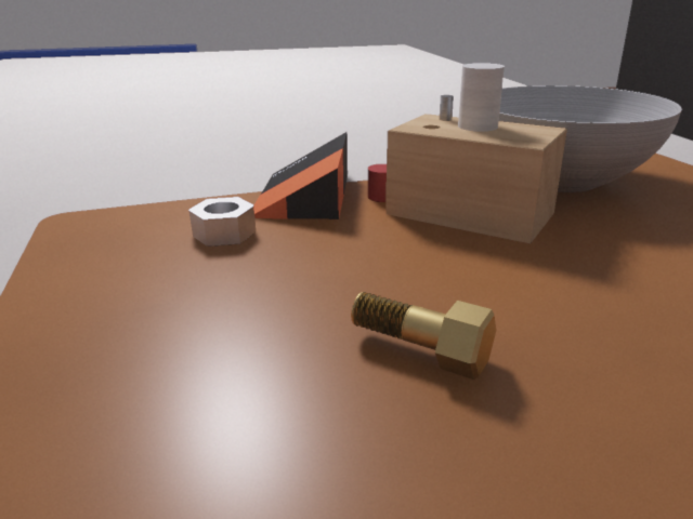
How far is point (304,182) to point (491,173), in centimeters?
approx. 9.1 centimetres
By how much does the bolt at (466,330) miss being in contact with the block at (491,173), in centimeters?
approx. 8.9 centimetres
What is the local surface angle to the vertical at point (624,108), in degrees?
approx. 14°
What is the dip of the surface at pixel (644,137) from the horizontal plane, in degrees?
approx. 77°
